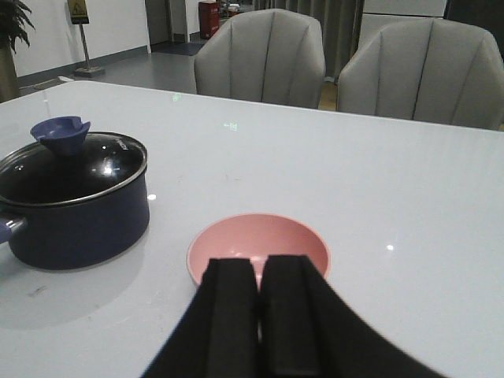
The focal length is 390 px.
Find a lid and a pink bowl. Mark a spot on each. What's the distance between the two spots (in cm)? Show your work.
Lid: pixel (37, 177), depth ≈ 42.4 cm
Pink bowl: pixel (254, 236), depth ≈ 42.8 cm
Offset in the image plane ≈ 24.5 cm
Depth offset = 42.8 − 42.4 = 0.4 cm
Distance = √(offset in the image plane² + depth offset²) = √(24.5² + 0.4²) = 24.5 cm
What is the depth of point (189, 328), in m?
0.085
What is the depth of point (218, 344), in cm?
8.1
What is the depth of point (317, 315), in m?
0.088
